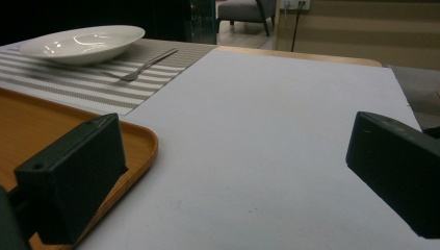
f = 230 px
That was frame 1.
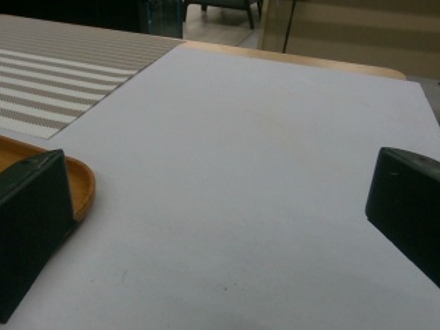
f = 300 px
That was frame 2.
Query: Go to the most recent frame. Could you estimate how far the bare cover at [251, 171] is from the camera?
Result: 8.5 inches
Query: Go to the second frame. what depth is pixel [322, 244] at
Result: 6.6 inches
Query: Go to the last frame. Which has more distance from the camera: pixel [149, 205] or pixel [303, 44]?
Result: pixel [303, 44]
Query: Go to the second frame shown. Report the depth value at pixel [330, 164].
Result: 9.0 inches
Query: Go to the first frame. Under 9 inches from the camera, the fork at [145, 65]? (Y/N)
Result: N
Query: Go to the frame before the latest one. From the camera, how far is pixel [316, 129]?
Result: 9.0 inches
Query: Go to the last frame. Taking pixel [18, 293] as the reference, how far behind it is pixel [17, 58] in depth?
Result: 11.9 inches
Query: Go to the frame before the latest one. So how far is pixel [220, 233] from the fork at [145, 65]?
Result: 12.9 inches
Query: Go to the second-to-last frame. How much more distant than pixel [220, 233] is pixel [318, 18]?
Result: 47.1 inches
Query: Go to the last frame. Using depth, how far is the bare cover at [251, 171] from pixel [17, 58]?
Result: 13.7 inches
